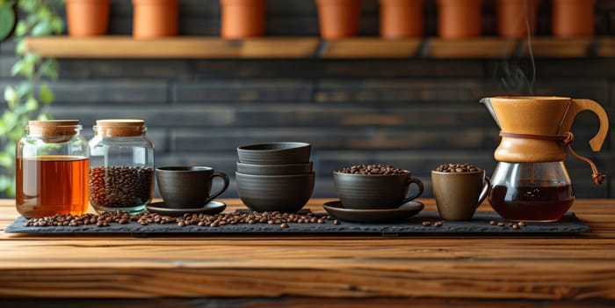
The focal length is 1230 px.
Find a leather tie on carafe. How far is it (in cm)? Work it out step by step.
Location: (565, 142)
Edge pixels: (500, 131), (605, 175)
Size in the image = sqrt((605 - 500)**2 + (175 - 131)**2) = 114 px
Actual size ~ 18.1 cm
Distance from the camera = focal length * actual size / size in the image = 1230 * 18.1 / 114 = 195.3 cm
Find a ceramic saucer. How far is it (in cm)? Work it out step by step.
Location: (373, 213)
Edge pixels: (328, 212), (422, 209)
Size in the image = sqrt((422 - 328)**2 + (212 - 209)**2) = 94 px
Actual size ~ 14.8 cm
Distance from the camera = focal length * actual size / size in the image = 1230 * 14.8 / 94 = 193.7 cm
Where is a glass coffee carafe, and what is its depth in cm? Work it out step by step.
Location: (538, 155)
Edge pixels: (522, 220), (551, 97)
Size in the image = sqrt((551 - 522)**2 + (220 - 97)**2) = 126 px
Actual size ~ 20.0 cm
Distance from the camera = focal length * actual size / size in the image = 1230 * 20.0 / 126 = 195.2 cm
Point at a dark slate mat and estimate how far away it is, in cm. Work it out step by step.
Location: (325, 229)
Edge pixels: (9, 229), (589, 229)
Size in the image = 589 - 9 = 580 px
Actual size ~ 89.0 cm
Distance from the camera = focal length * actual size / size in the image = 1230 * 89.0 / 580 = 188.7 cm
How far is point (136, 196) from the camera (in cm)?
204.6
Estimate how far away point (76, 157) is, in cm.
201.7
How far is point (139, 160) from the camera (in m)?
2.07
